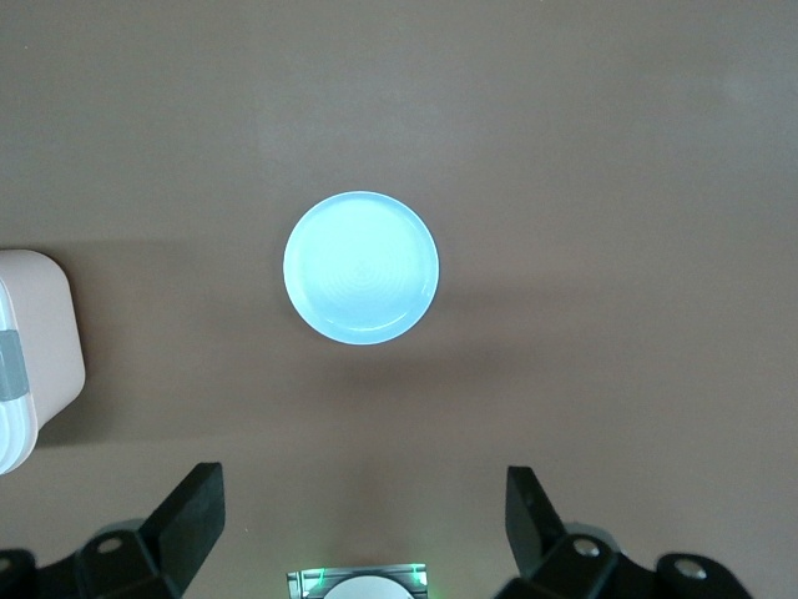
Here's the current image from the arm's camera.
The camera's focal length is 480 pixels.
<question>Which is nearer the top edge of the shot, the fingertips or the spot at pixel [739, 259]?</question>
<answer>the spot at pixel [739, 259]</answer>
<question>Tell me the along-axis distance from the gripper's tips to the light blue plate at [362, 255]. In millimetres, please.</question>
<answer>roughly 431 mm</answer>
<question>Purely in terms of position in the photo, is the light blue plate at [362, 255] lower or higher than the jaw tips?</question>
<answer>higher</answer>
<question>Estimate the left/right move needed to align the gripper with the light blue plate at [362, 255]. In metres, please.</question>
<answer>left: 0.033 m</answer>
